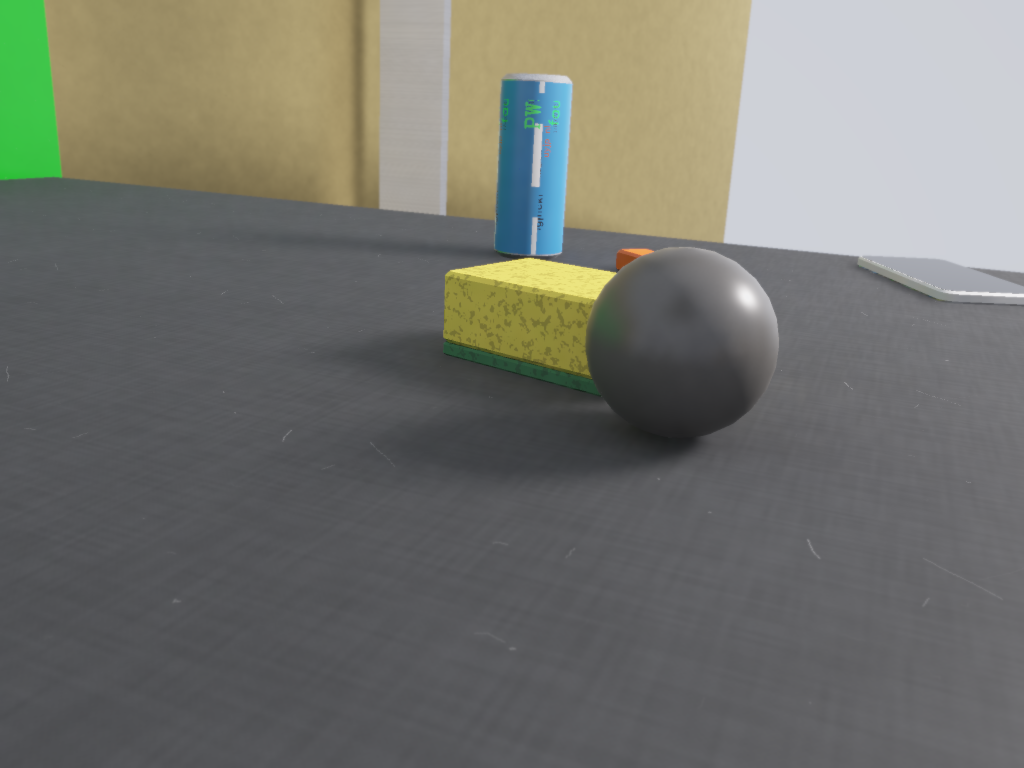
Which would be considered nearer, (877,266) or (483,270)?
(483,270)

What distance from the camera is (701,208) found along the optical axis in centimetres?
517.4

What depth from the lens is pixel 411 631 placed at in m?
0.19

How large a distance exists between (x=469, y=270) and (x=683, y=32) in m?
4.64

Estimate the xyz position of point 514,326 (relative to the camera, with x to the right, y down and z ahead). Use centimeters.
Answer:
(0.1, -2.4, 37.7)

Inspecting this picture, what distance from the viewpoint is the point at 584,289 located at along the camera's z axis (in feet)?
1.21

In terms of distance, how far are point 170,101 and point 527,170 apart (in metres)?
2.22

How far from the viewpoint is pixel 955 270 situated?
67.1cm

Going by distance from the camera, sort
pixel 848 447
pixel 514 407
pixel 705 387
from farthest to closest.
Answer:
pixel 514 407
pixel 848 447
pixel 705 387

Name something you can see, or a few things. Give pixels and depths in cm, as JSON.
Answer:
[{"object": "ball", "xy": [682, 342], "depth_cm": 27.9}]

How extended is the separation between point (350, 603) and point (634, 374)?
0.413 ft

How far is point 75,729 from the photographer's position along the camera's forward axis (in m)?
0.16

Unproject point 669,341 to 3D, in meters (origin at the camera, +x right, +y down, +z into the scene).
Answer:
(0.050, -0.013, 0.280)

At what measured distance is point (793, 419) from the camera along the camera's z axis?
1.121ft

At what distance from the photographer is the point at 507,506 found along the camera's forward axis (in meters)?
0.26

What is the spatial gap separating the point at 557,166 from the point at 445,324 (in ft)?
0.97

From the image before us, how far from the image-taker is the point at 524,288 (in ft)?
1.22

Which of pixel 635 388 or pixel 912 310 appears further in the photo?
pixel 912 310
